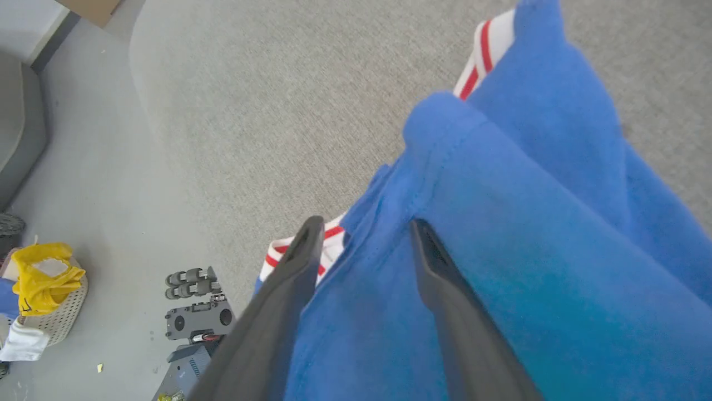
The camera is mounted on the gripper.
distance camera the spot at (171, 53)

21.8cm.

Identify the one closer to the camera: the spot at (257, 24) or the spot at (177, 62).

The spot at (257, 24) is in front.

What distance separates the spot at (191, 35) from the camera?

Depth: 21.2cm.

